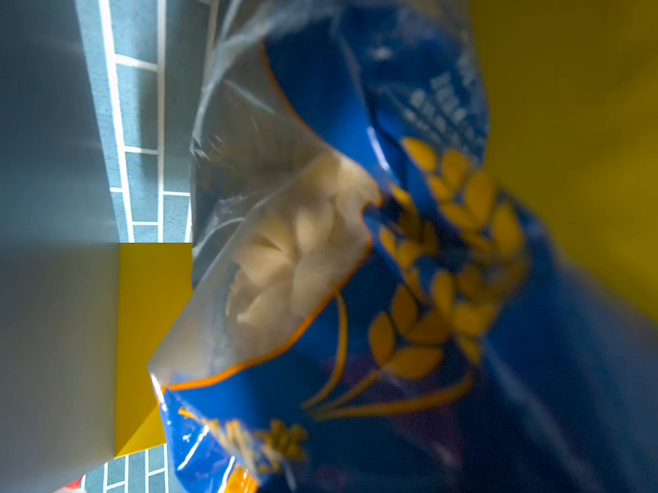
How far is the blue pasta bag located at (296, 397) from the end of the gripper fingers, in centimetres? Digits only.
2.7
